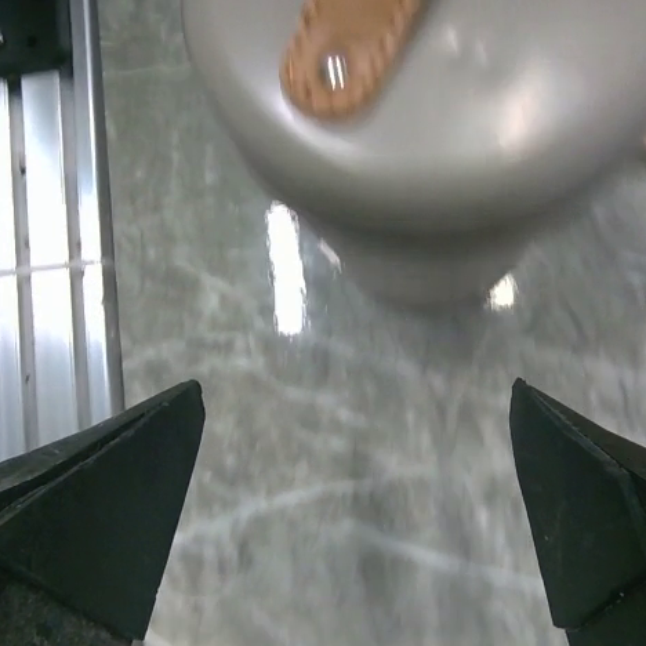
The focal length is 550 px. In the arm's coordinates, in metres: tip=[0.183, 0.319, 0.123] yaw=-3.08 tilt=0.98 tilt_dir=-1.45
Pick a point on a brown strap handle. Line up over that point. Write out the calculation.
Brown strap handle: pixel (348, 42)
Spot straight below the gripper: (384, 390)
Gap right in the image ~ 0.007 m (as if seen from straight overhead; perspective puts the point's pixel left of the landing spot)
Gap up in the image ~ 0.064 m
Image right, in the arm's axes = (cos(yaw), sin(yaw)) = (cos(-3.08), sin(-3.08)) = (-0.998, -0.062)
Image up, in the arm's axes = (-sin(yaw), cos(yaw)) = (0.062, -0.998)
Move = gap right * image right + gap up * image up = 0.007 * (-0.998, -0.062) + 0.064 * (0.062, -0.998) = (-0.003, -0.064) m
New position = tip + move = (0.183, 0.319) + (-0.003, -0.064) = (0.180, 0.255) m
Distance to move = sqrt((-0.003)**2 + (-0.064)**2) = 0.064 m
Lined up to begin with (within 0.02 m)? 0.064 >= 0.02, so no
